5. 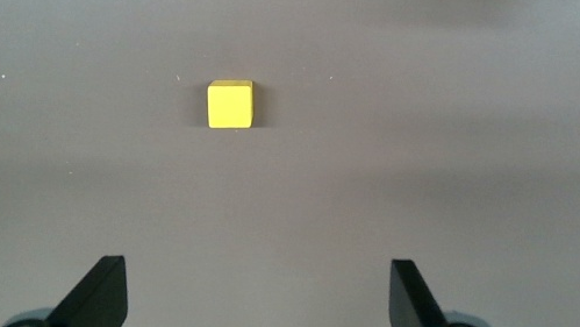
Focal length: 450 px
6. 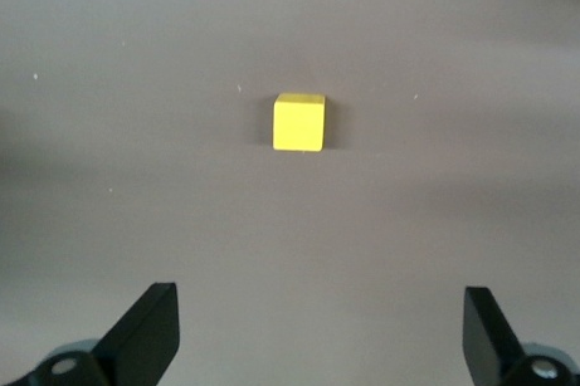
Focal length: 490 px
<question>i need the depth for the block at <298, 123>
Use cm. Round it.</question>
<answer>Around 48cm.</answer>
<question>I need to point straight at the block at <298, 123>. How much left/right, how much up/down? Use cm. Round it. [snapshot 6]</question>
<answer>4cm to the left and 2cm up in the end effector's frame.</answer>
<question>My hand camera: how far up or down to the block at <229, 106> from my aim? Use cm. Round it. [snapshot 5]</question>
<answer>About 2cm up.</answer>
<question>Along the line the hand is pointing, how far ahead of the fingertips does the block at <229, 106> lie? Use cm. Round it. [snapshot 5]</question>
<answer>Roughly 36cm ahead of the tips.</answer>
